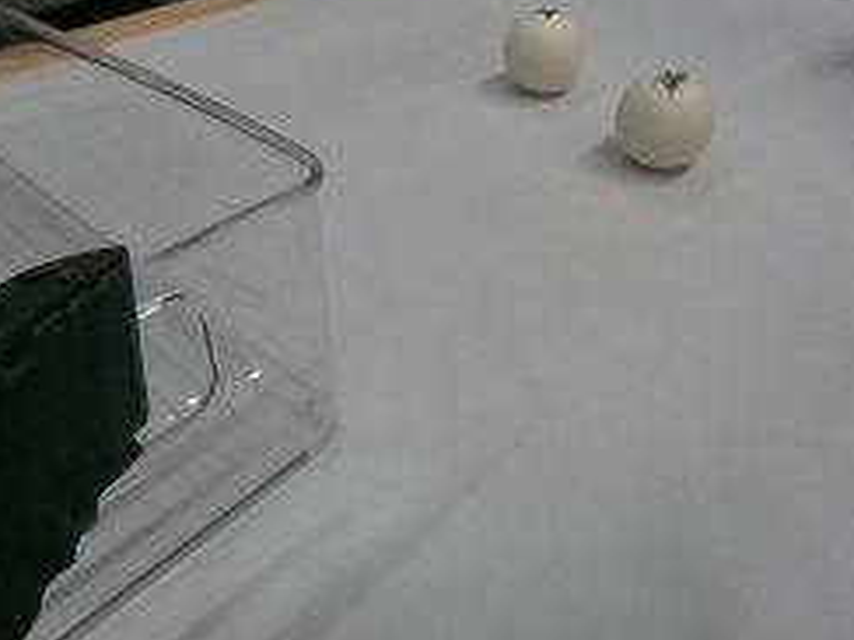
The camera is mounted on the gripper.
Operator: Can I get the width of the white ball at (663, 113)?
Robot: Looks like 3.8cm.
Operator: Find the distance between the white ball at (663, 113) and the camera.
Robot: It's about 29.6cm away.
